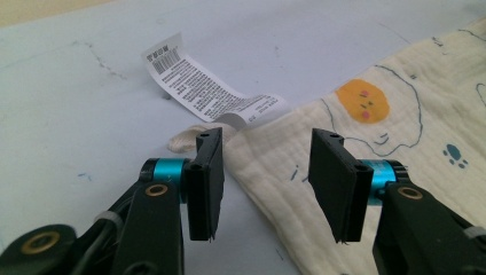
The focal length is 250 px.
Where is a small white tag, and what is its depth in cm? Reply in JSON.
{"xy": [217, 103], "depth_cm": 14.7}
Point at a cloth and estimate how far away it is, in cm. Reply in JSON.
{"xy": [406, 111], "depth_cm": 16.7}
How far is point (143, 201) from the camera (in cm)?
6.4
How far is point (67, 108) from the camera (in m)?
0.132
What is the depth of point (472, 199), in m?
0.141
